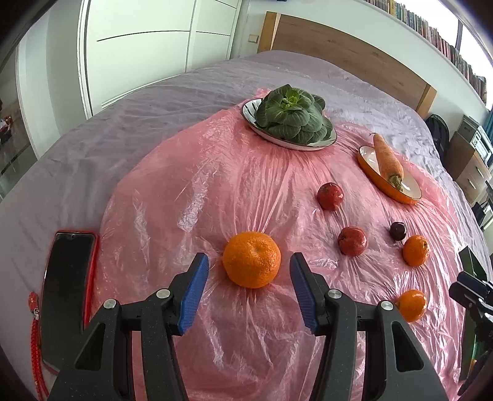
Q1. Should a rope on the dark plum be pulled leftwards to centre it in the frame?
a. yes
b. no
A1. a.

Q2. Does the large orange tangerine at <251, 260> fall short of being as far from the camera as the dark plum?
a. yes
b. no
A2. a.

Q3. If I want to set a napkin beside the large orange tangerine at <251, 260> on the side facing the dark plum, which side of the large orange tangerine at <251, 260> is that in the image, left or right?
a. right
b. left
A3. a.

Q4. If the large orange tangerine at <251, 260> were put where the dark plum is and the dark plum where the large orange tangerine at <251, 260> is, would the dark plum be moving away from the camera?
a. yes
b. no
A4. b.

